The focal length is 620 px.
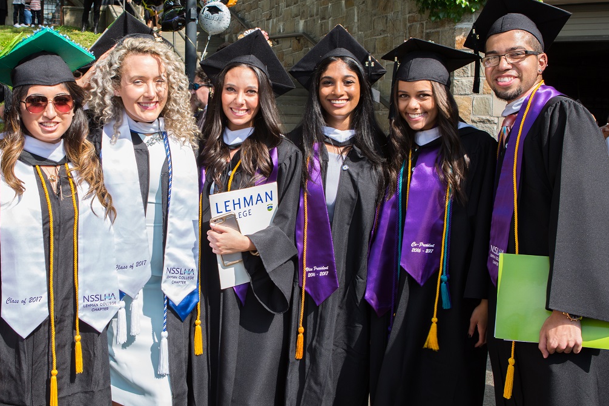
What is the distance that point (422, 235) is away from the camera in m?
2.97

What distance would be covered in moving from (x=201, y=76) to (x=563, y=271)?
259 inches

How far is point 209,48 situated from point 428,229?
12805 millimetres

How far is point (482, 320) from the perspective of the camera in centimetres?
292

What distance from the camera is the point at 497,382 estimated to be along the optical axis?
278cm

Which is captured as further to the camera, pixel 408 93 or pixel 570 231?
pixel 408 93

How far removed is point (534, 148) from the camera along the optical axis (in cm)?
268

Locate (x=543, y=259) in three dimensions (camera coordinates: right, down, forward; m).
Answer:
(0.94, 0.22, 2.57)

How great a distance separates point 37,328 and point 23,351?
100mm

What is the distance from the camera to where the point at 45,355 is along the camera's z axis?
2.50 meters

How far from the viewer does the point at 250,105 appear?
9.86 feet

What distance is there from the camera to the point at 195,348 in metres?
2.88

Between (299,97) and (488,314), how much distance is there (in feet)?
31.0

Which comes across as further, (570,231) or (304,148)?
(304,148)

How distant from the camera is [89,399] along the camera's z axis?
8.61 feet

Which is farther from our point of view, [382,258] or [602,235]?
[382,258]

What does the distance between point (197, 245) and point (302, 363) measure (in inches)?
29.7

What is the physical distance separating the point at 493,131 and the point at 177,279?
6193 mm

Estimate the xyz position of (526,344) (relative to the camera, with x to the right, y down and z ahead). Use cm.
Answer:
(88, 56, 263)

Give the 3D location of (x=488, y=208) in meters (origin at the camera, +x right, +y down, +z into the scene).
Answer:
(0.83, 0.02, 2.92)

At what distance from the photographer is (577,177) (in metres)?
2.51
